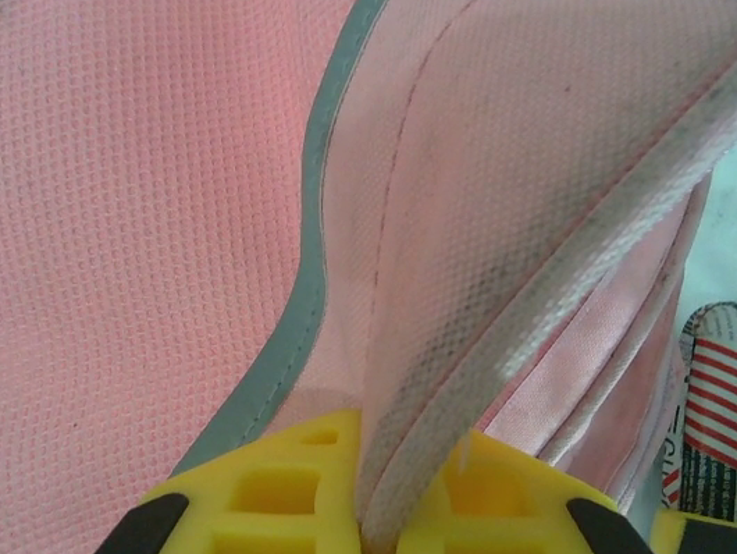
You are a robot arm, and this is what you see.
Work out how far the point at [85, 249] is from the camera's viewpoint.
The point at [85, 249] lies at roughly 14.7 cm from the camera.

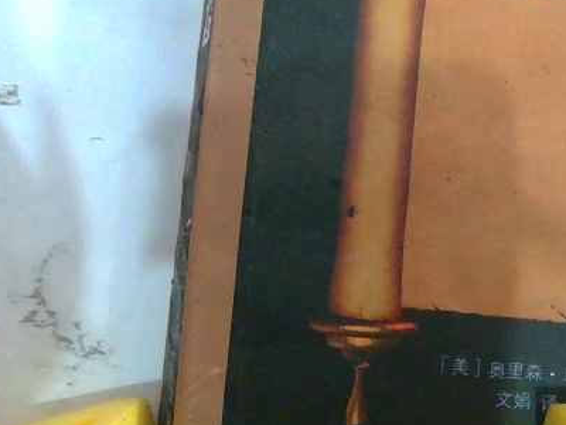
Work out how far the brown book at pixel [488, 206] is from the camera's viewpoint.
The brown book at pixel [488, 206] lies at roughly 9.0 cm from the camera.

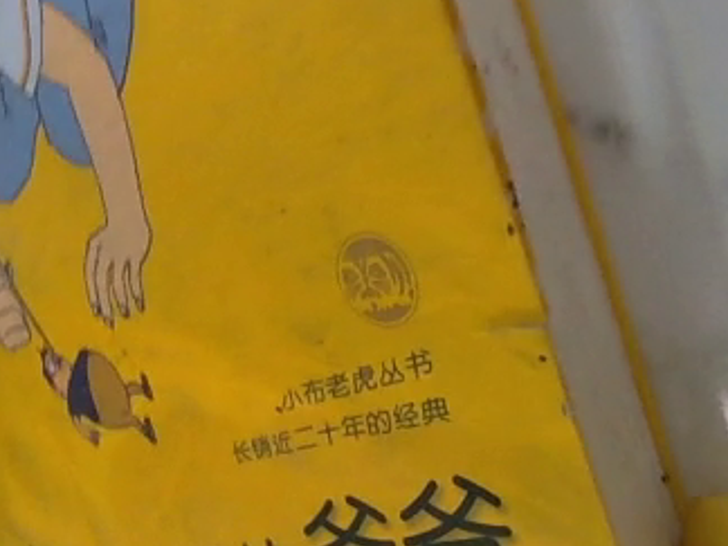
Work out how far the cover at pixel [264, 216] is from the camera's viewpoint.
The cover at pixel [264, 216] lies at roughly 9.7 cm from the camera.

